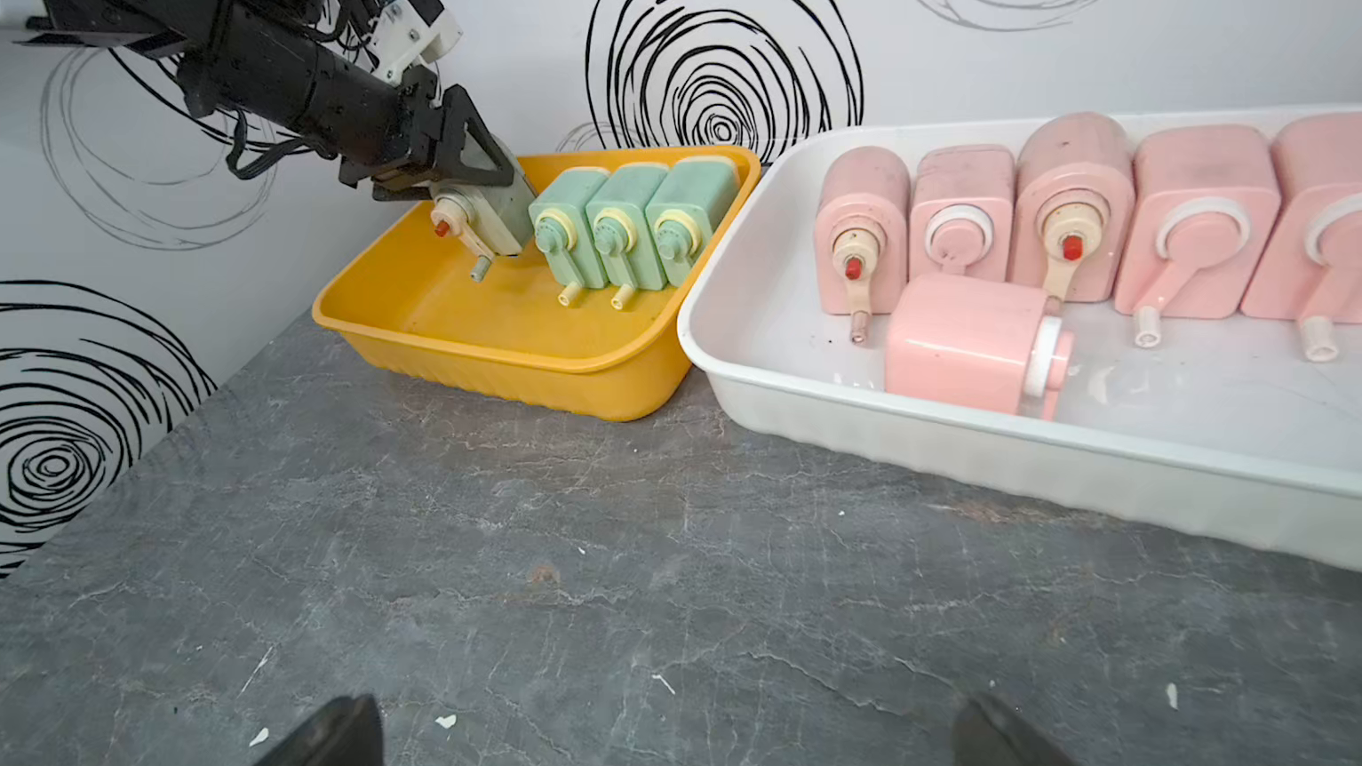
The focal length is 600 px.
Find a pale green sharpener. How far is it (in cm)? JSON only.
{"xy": [690, 203], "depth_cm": 42.4}
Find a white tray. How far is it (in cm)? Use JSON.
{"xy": [1335, 485], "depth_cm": 19.6}
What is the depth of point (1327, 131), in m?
0.29
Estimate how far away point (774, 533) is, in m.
0.33
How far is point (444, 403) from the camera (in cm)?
48.5
